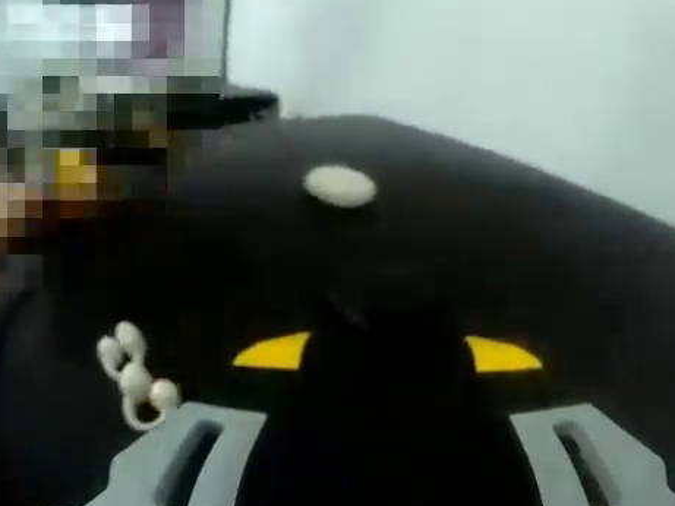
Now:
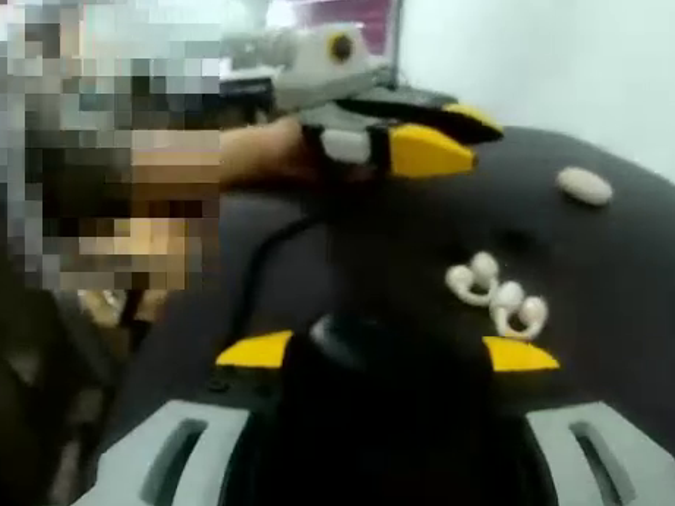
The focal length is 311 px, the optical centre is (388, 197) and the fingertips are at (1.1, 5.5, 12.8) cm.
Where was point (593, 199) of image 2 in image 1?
[345, 202]
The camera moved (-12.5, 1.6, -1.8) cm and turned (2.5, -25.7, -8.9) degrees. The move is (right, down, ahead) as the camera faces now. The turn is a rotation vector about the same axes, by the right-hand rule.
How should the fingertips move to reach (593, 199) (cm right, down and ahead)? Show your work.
Match in image 1: (345, 202)
Lens distortion: too large to triangulate
Estimated depth ≈ 26.0 cm
Right of the camera ≈ 20.3 cm
Down from the camera ≈ 0.2 cm
Offset = (right, down, depth) − fingertips = (20.3, 0.2, 26.0) − (1.1, 5.5, 12.8) = (19.2, -5.3, 13.2) cm
Would closing now pinch that exact spot? no
